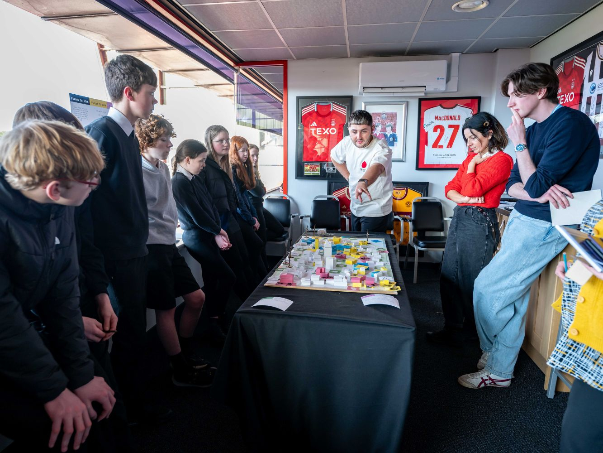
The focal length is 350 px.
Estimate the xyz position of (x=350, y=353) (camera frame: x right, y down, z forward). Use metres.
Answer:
(0.18, 0.47, 1.30)

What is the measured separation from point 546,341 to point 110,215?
97.1 inches

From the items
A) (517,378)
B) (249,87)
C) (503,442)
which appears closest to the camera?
(503,442)

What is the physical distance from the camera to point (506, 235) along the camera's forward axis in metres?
1.91

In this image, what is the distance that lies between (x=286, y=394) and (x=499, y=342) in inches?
53.3

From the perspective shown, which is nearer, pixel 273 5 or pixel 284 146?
pixel 273 5

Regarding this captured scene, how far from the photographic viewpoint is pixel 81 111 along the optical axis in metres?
2.03

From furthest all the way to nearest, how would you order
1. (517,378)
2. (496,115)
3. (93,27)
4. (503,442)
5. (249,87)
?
(249,87)
(496,115)
(93,27)
(517,378)
(503,442)

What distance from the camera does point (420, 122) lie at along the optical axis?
4.27 m

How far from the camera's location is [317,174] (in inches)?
178

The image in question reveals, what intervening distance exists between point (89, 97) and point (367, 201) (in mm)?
2114

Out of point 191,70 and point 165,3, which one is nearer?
point 165,3

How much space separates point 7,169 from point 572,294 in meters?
1.62

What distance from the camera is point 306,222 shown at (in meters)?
4.71

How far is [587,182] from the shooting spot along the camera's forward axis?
162cm

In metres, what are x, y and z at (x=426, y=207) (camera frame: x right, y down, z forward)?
(1.46, -0.22, 4.07)

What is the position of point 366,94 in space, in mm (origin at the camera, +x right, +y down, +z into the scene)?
(790, -1594, 4227)

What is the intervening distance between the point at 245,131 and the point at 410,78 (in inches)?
86.7

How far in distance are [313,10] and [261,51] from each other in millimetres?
1275

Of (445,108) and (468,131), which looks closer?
(468,131)

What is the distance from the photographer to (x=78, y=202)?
3.10ft

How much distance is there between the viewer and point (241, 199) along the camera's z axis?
3107mm

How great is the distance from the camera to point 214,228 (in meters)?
2.36
